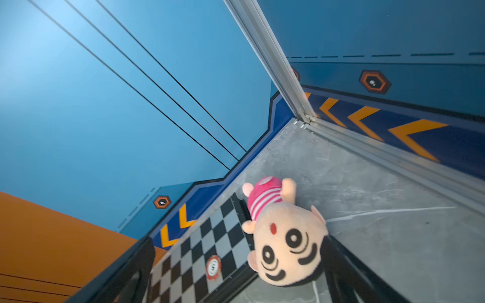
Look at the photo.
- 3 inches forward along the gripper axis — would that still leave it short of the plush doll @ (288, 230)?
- Yes
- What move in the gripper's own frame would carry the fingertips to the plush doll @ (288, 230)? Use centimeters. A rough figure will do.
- In gripper coordinates, the offset from the fingertips to the plush doll @ (288, 230) is 7 centimeters to the right, 11 centimeters down and 9 centimeters forward.
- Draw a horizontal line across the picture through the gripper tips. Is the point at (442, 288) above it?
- No.
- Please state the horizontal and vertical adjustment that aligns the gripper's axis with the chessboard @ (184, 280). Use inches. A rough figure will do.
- The in-plane displacement from the gripper axis to the chessboard @ (184, 280) amounts to 4 inches to the left and 12 inches down.
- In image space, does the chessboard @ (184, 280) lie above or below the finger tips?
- The chessboard @ (184, 280) appears below the finger tips in the image.
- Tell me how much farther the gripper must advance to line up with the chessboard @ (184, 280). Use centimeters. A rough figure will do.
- I'd say 14 centimeters.
